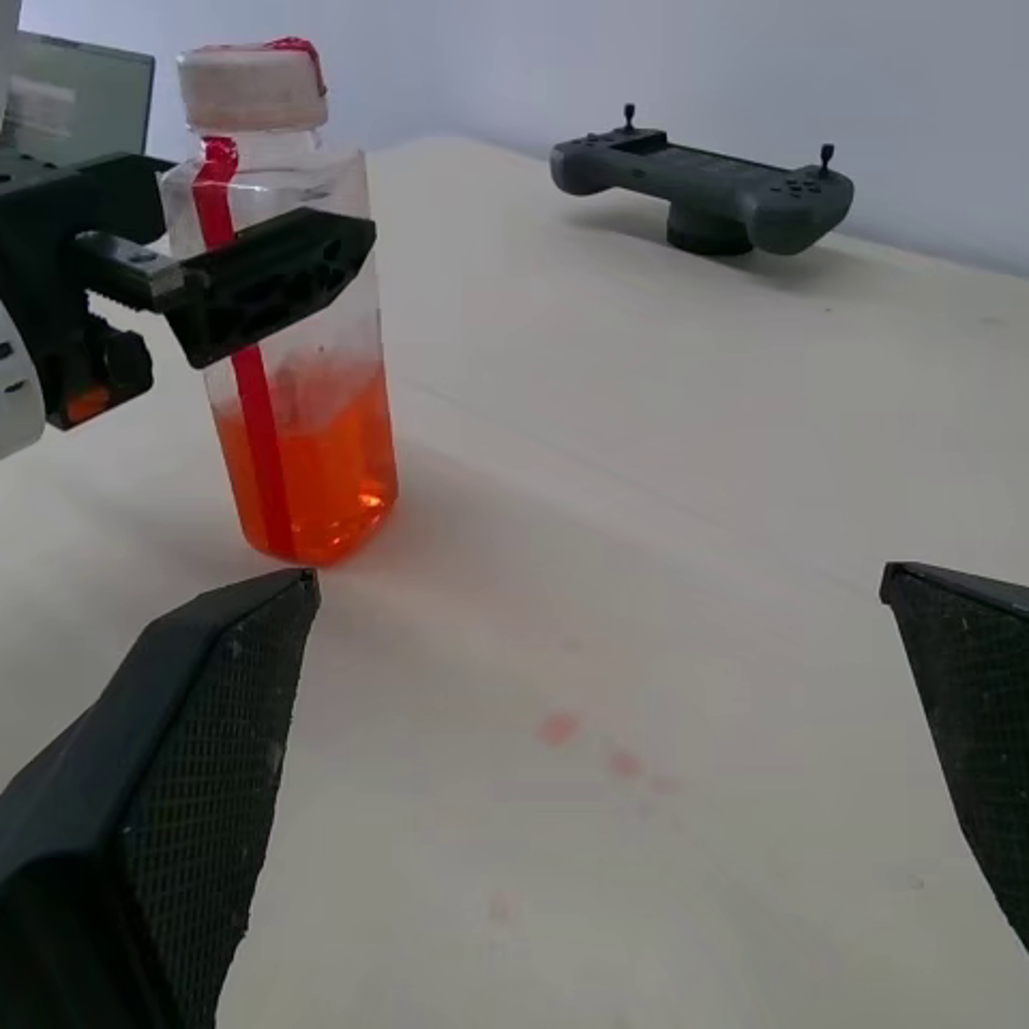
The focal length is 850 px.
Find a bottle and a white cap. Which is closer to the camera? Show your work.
Bottle: pixel (299, 401), depth: about 26.3 cm
White cap: pixel (260, 86), depth: about 21.0 cm
Depths: 21.0 < 26.3
Closer to the camera: white cap
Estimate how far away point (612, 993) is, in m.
0.180
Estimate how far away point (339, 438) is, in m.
0.281
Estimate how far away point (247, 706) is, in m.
0.078
